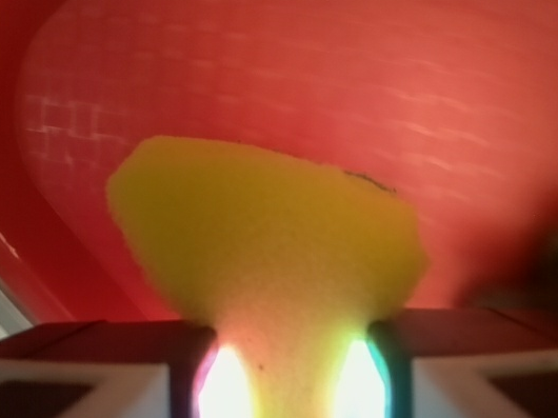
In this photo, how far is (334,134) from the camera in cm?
10.6

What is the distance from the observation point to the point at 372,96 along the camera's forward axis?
0.338 feet

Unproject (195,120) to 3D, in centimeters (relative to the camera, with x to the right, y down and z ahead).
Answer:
(-2.5, -2.7, 10.5)

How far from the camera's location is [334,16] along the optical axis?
98 mm

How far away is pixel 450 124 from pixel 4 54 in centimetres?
13.2

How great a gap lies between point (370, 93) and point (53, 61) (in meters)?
0.095

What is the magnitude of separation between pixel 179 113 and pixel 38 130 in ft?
0.149

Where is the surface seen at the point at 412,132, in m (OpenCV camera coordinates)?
(0.040, -0.023, 0.105)

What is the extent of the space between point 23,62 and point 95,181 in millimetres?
41

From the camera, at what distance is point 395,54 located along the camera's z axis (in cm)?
9.9

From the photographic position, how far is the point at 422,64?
99 millimetres

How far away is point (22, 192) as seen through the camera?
0.104 meters

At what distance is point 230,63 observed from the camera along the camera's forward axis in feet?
0.333

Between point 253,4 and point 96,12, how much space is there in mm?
46

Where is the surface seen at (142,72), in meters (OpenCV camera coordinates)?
(-0.040, -0.041, 0.102)

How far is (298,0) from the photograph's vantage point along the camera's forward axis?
0.097 metres

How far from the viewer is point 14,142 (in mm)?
103

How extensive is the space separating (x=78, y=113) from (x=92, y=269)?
5.0 centimetres
